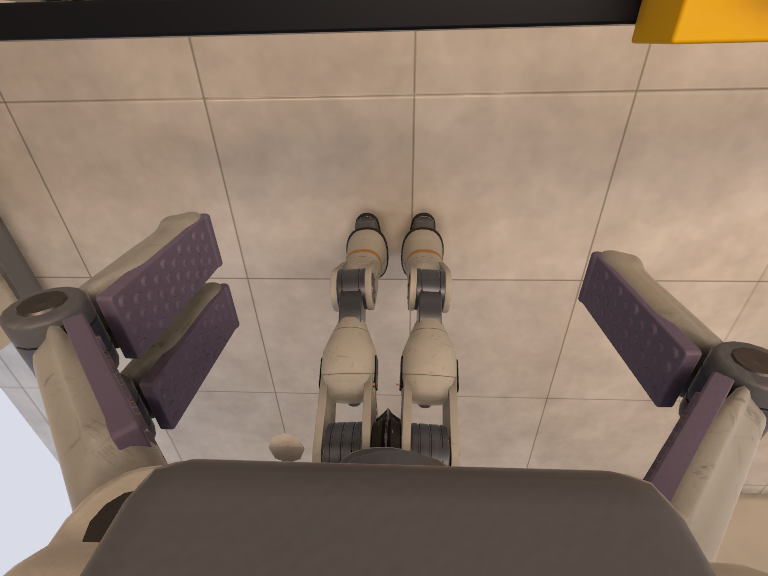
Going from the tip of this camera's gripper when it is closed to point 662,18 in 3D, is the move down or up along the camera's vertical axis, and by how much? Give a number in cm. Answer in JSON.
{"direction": "up", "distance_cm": 14.0}

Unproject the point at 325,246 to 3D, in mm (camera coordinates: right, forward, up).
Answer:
(-186, 1244, 132)

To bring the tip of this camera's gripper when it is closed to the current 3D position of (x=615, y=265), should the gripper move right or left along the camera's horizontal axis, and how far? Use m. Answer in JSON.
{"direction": "right", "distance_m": 0.062}

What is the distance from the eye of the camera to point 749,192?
109.1cm

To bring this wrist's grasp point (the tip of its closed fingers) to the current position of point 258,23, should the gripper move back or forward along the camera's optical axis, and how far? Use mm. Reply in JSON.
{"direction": "forward", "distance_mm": 111}

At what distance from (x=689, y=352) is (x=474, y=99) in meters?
1.052

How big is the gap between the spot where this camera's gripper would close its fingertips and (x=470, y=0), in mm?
199

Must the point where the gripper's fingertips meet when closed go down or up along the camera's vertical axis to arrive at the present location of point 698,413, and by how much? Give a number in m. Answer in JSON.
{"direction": "down", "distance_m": 0.028}

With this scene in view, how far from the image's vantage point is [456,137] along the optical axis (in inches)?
41.33

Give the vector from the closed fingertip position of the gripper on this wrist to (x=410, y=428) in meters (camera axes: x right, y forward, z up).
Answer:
(0.038, 0.516, -0.238)

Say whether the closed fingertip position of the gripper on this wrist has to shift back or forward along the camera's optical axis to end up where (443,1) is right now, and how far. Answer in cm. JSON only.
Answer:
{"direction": "forward", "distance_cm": 10.1}

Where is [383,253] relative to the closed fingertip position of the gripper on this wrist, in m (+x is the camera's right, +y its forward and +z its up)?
(-0.007, 0.962, 0.092)

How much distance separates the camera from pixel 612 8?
0.232m

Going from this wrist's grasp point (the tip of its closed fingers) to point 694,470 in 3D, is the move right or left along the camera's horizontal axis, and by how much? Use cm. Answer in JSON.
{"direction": "right", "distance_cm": 4.3}

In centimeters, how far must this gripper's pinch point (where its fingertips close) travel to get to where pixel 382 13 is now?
19.4

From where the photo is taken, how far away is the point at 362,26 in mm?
242

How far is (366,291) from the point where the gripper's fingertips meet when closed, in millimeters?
678

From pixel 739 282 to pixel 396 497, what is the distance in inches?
65.54

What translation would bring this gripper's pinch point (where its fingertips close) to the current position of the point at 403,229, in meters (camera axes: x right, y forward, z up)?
(0.054, 1.067, 0.175)

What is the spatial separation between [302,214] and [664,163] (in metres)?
1.022
